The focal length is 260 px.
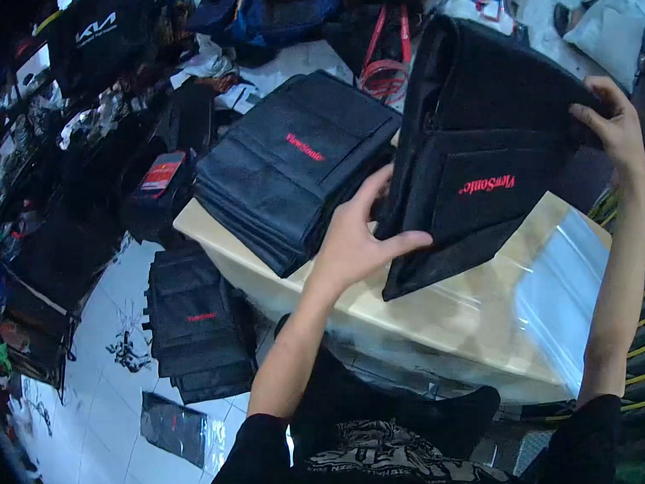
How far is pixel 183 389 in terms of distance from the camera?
2.015ft

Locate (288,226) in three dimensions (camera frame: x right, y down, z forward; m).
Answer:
(-0.054, -0.025, 0.413)

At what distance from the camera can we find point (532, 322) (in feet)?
1.161

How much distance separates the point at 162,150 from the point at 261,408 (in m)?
1.469

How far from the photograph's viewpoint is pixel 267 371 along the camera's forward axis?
284mm

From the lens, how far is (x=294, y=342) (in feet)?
0.915

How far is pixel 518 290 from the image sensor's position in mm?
392

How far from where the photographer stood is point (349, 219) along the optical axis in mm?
255

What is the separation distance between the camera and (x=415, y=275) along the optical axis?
318 millimetres

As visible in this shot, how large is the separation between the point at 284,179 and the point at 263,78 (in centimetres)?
129.3

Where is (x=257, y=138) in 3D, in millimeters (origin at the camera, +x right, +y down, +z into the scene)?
(-130, -198, 466)

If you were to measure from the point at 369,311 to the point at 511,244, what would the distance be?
1.182ft

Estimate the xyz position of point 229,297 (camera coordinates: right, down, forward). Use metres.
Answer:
(-0.282, 0.162, 0.736)

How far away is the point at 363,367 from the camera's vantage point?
99.6 cm

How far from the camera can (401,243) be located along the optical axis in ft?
0.785
